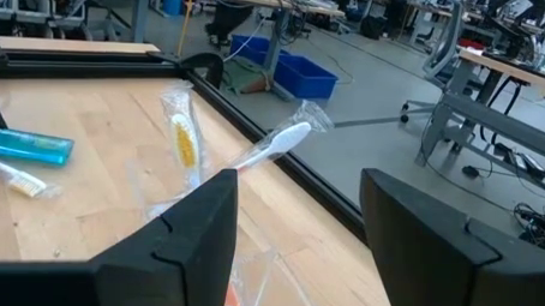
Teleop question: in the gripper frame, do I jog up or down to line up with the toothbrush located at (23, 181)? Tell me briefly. The gripper should go down.
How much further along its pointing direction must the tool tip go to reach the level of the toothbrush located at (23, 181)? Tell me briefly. 22.5 cm forward.
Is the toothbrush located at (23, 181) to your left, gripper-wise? Yes
